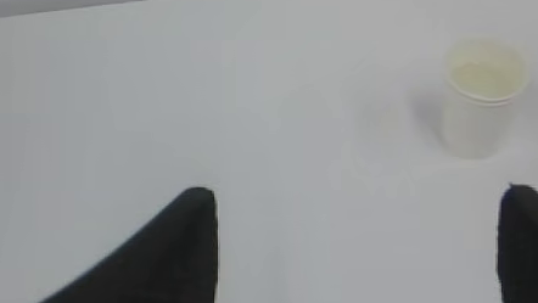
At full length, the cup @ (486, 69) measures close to 3.9 in.
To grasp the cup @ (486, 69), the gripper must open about 2.1 in.
